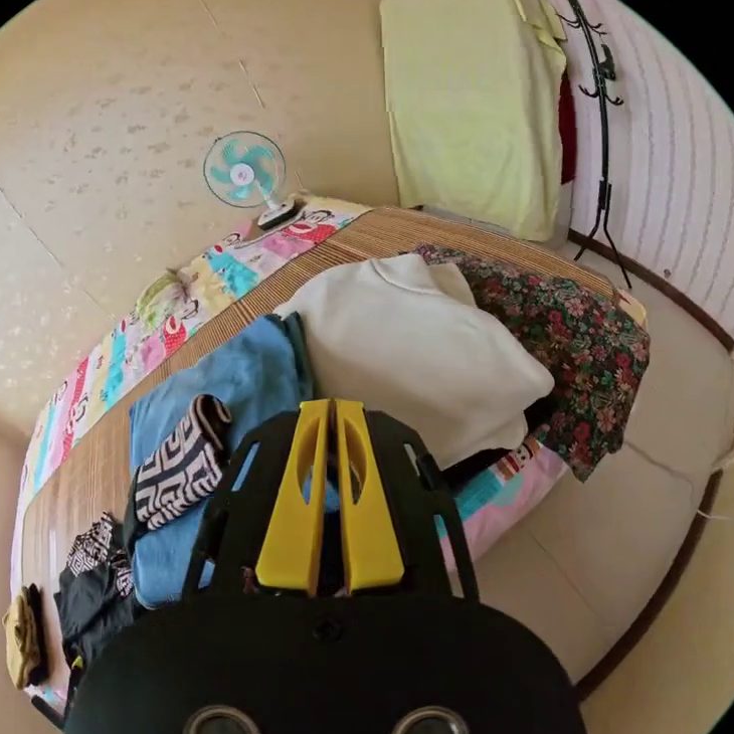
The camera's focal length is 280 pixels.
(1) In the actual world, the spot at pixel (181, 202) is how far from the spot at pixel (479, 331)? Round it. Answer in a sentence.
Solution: The spot at pixel (181, 202) and the spot at pixel (479, 331) sit about 167 centimetres from each other.
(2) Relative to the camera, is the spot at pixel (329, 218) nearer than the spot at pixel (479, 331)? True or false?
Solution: false
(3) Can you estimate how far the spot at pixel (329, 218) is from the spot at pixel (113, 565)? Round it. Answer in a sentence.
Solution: Going straight from the spot at pixel (113, 565) to the spot at pixel (329, 218) covers 140 centimetres.
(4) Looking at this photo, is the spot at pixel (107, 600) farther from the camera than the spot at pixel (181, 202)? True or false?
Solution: false
